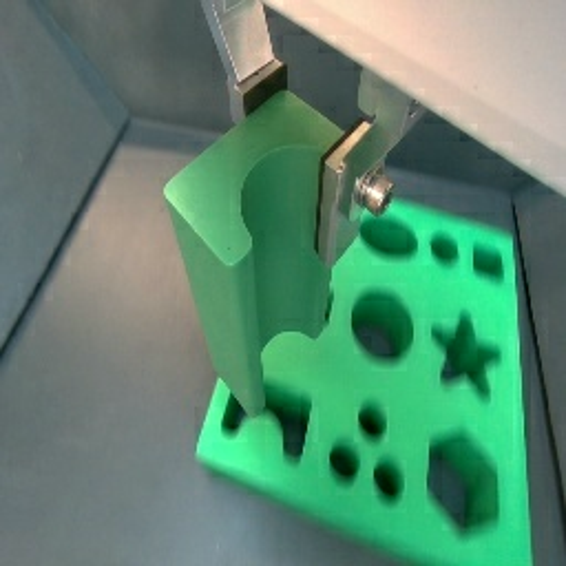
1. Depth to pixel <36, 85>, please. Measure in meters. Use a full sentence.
Looking through the camera, pixel <36, 85> is about 0.393 meters away.
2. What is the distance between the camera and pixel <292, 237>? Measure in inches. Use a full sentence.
From where the picture was taken, pixel <292, 237> is about 5.7 inches away.
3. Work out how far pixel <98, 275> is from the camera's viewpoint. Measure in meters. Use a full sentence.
Relative to the camera, pixel <98, 275> sits at a depth of 0.370 meters.
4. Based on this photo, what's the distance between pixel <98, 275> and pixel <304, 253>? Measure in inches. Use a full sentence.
The 3D distance between pixel <98, 275> and pixel <304, 253> comes to 11.8 inches.
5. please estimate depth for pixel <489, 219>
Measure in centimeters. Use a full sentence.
From the viewpoint of this photo, pixel <489, 219> is 40.3 centimeters away.
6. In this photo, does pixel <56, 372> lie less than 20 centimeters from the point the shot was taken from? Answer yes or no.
No.
